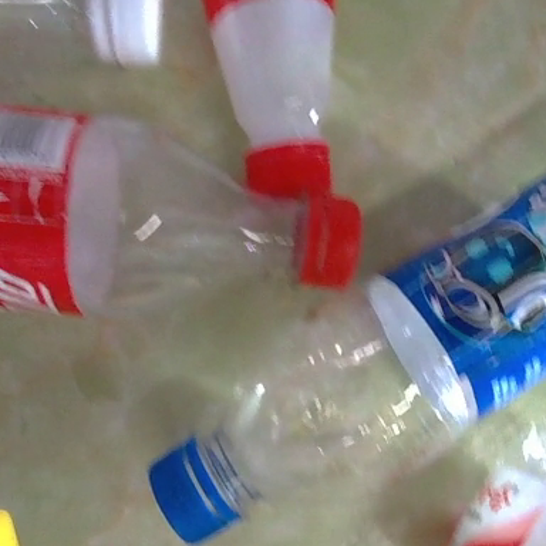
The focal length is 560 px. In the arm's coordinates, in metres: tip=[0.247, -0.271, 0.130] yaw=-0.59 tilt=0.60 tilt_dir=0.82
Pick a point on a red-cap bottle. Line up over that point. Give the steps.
Red-cap bottle: at (0, 208)
Going straight down, the gripper lands at: (259, 434)
Gap right in the image: about -0.071 m
Gap up in the image: about 0.064 m
Image right, in the arm's axes = (cos(yaw), sin(yaw)) = (cos(-0.59), sin(-0.59)) = (0.831, -0.556)
Image up, in the arm's axes = (-sin(yaw), cos(yaw)) = (0.556, 0.831)
Move = gap right * image right + gap up * image up = -0.071 * (0.831, -0.556) + 0.064 * (0.556, 0.831) = (-0.023, 0.093) m
New position = tip + move = (0.247, -0.271) + (-0.023, 0.093) = (0.224, -0.178) m
Length of the move = sqrt((-0.023)^2 + 0.093^2) = 0.096 m
Lined up before the move (within 0.02 m)? 0.096 >= 0.02, so no
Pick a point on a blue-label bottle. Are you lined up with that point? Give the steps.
Blue-label bottle: at (514, 286)
Going straight down, the gripper lands at: (259, 434)
Gap right in the image: about 0.071 m
Gap up in the image: about 0.047 m
Image right, in the arm's axes = (cos(yaw), sin(yaw)) = (cos(-0.59), sin(-0.59)) = (0.831, -0.556)
Image up, in the arm's axes = (-sin(yaw), cos(yaw)) = (0.556, 0.831)
Move = gap right * image right + gap up * image up = 0.071 * (0.831, -0.556) + 0.047 * (0.556, 0.831) = (0.085, 0.000) m
New position = tip + move = (0.247, -0.271) + (0.085, 0.000) = (0.332, -0.271) m
Length of the move = sqrt(0.085^2 + 0.000^2) = 0.085 m
Lined up (within 0.02 m)? 0.085 >= 0.02, so no
